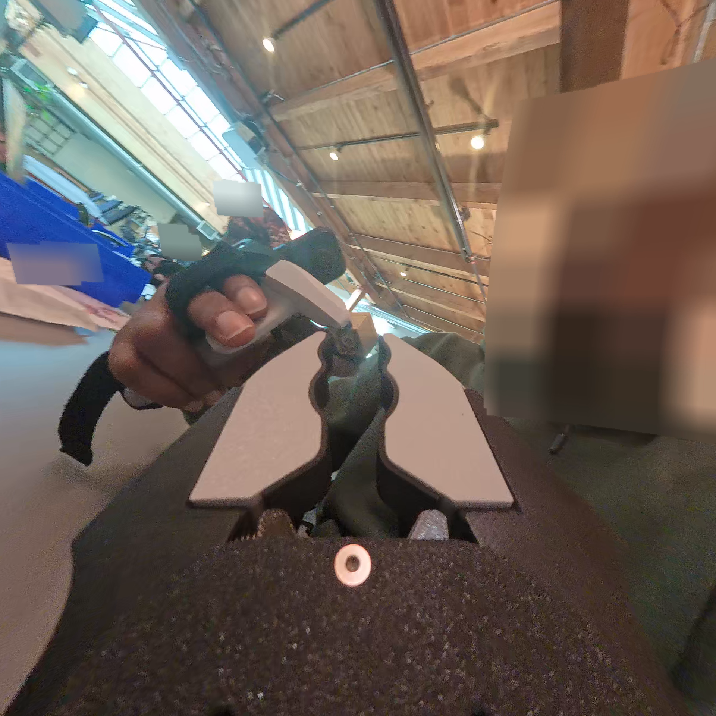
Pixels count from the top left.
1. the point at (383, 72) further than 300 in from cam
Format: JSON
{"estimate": false}
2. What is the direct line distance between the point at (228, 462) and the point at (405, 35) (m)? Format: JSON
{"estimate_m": 3.216}
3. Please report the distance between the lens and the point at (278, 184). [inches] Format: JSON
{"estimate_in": 192.1}
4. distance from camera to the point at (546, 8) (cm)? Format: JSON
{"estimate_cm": 175.9}
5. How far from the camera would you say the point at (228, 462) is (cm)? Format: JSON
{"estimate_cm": 6.9}
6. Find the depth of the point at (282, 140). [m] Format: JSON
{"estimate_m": 4.454}
